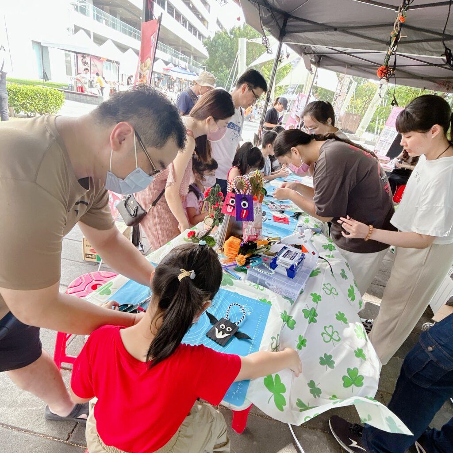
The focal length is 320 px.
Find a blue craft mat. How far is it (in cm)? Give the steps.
Position in the image: (204, 324)
Endpoints: (124, 284), (259, 347)
Size in the image = sqrt((259 - 124)^2 + (347 - 284)^2) = 149 px
Physical size: about 48.6 cm
Distance from the camera = focal length * physical size / size in the image = 320 * 48.6 / 149 = 104.4 cm
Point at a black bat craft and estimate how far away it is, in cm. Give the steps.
Position in the image: (224, 331)
Endpoints: (209, 321), (251, 339)
Size in the image = sqrt((251 - 209)^2 + (339 - 321)^2) = 46 px
Physical size: about 14.1 cm
Distance from the camera = focal length * physical size / size in the image = 320 * 14.1 / 46 = 98.1 cm
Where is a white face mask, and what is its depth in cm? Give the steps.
Position in the image: (129, 180)
Endpoints: (105, 185), (153, 175)
Size in the image = sqrt((153 - 105)^2 + (185 - 175)^2) = 49 px
Physical size: about 13.8 cm
Distance from the camera = focal length * physical size / size in the image = 320 * 13.8 / 49 = 90.1 cm
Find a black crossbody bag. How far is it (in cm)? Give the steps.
Position in the image: (134, 209)
Endpoints: (120, 214), (164, 192)
Size in the image = sqrt((164 - 120)^2 + (214 - 192)^2) = 49 px
Physical size: about 20.2 cm
Distance from the camera = focal length * physical size / size in the image = 320 * 20.2 / 49 = 131.9 cm
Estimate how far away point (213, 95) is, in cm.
157.0
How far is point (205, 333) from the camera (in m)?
1.005
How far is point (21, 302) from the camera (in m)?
0.731
